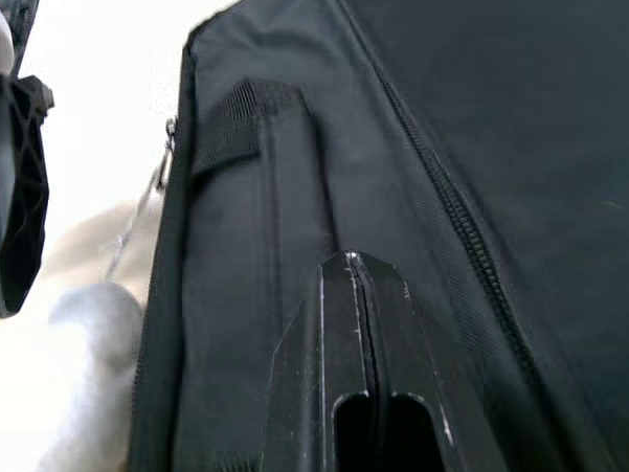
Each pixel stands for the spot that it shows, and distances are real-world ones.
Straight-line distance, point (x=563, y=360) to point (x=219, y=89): 0.169 meters.
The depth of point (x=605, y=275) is 0.084 meters.
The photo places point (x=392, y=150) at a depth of 0.124 meters.
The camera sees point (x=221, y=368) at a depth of 0.103 meters.
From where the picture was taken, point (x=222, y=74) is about 0.195 meters away.
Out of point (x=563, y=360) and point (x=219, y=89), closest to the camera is point (x=563, y=360).
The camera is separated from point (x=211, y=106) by 0.180 meters.
